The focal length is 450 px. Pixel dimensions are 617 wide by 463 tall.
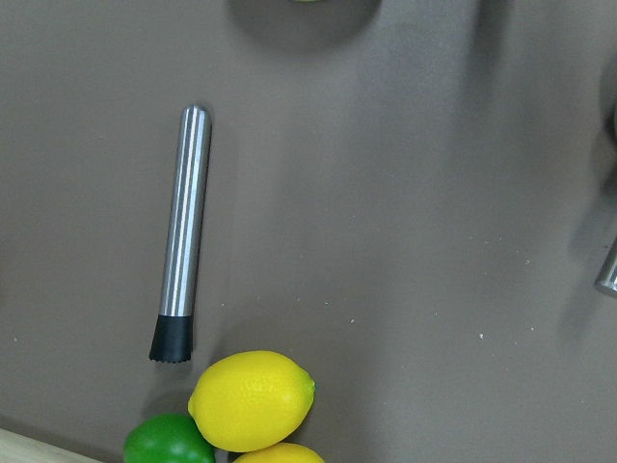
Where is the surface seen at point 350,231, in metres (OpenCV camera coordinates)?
(0.033, 0.001, 0.359)

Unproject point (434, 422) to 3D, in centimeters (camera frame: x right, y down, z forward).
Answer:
(9.5, 14.6, 33.9)

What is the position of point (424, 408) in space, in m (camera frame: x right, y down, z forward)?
(0.088, 0.136, 0.341)

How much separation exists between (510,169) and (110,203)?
1.092 feet

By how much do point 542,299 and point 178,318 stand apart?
27.9 centimetres

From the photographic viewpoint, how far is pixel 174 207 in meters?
0.360

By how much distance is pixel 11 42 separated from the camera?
0.416 meters

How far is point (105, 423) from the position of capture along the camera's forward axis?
1.224 feet

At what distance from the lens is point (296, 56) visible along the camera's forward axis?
0.376 meters

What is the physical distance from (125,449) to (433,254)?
0.275 meters

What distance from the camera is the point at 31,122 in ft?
1.330

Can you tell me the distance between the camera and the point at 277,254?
36.5cm

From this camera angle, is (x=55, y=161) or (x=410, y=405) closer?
(x=410, y=405)

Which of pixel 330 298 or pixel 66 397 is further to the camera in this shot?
pixel 66 397

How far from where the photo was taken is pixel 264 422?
0.300 meters

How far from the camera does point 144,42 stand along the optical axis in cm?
39.7

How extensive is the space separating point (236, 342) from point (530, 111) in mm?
297

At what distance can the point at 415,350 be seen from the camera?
345 millimetres

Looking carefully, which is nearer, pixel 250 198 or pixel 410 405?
pixel 410 405

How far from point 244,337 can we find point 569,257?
0.849 ft

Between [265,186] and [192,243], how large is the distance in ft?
0.248
